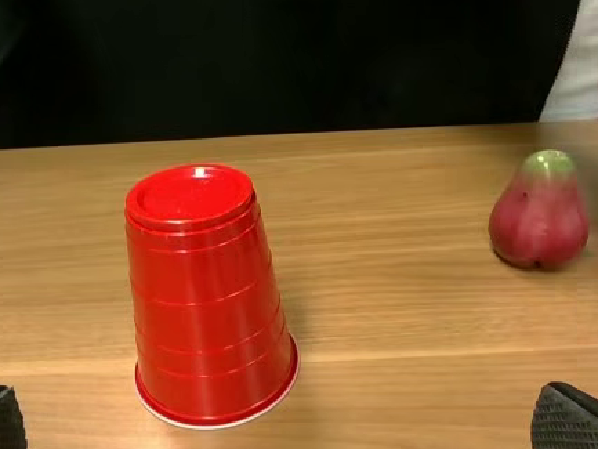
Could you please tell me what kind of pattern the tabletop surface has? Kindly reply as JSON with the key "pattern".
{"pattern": "wood grain"}
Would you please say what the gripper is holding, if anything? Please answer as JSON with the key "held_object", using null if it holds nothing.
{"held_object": null}
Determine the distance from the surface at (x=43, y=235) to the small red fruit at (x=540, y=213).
387 mm
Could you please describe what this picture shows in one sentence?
An upside-down red plastic cup stands on a light wooden table to the left of a pinkish-red, pear-shaped fruit with a greenish tip, with dark gripper fingertips visible at the lower edges of the view.
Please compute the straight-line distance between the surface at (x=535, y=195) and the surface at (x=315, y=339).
173 mm
